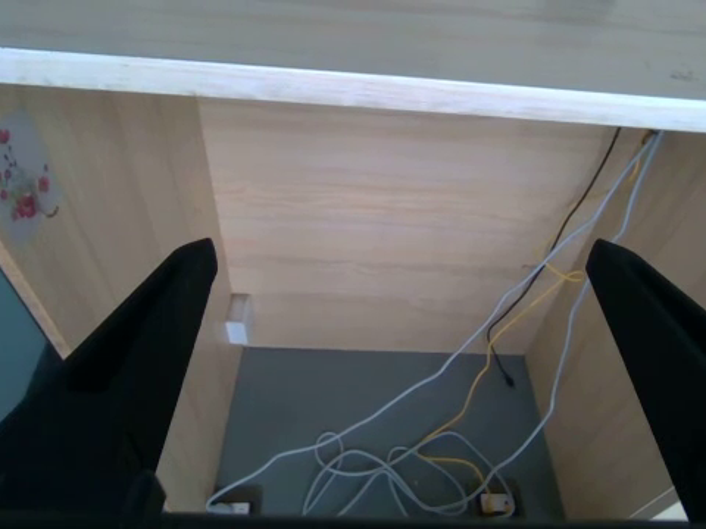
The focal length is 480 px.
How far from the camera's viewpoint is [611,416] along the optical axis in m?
0.926

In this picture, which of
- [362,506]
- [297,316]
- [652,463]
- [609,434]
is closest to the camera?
[652,463]

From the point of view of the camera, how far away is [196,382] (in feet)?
2.919

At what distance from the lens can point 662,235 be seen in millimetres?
808

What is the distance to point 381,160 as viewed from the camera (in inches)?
35.24

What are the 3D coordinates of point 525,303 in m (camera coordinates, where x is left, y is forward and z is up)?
(-0.419, 1.168, -0.097)

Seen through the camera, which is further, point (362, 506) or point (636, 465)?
point (362, 506)

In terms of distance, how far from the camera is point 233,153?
2.890 feet

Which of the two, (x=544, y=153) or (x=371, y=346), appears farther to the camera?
(x=371, y=346)

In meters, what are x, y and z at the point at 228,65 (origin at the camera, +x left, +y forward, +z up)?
(0.059, 0.241, 0.095)

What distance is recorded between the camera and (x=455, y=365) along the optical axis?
4.211ft

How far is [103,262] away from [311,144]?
439mm

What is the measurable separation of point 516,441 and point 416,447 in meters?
0.246

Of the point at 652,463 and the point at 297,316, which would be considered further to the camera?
the point at 297,316

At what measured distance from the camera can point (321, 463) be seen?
112.0 centimetres

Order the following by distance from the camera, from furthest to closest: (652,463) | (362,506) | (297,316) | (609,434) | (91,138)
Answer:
(297,316)
(362,506)
(609,434)
(652,463)
(91,138)

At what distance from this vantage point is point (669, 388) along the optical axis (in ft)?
0.300

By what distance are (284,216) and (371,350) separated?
0.494 metres

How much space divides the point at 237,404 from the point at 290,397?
0.128 metres

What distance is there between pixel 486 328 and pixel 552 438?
0.978 feet

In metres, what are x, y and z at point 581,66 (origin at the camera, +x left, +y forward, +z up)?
(-0.124, 0.263, 0.106)

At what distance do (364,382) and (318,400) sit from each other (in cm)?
12.3

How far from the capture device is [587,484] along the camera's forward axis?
992mm
